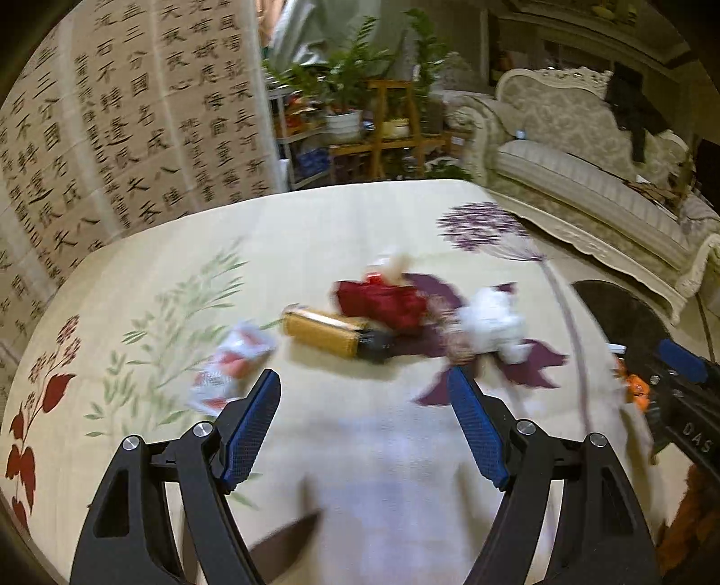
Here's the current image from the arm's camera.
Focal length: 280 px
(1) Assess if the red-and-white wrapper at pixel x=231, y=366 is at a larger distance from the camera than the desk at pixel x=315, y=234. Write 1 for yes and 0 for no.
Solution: 0
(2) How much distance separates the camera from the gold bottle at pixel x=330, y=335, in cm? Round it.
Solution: 17 cm.
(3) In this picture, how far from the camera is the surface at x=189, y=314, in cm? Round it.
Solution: 21 cm.
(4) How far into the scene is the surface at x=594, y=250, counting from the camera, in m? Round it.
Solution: 1.07 m.
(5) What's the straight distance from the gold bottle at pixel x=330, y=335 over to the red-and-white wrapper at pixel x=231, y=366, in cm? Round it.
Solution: 7 cm.
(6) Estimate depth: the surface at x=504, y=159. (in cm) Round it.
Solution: 116 cm.
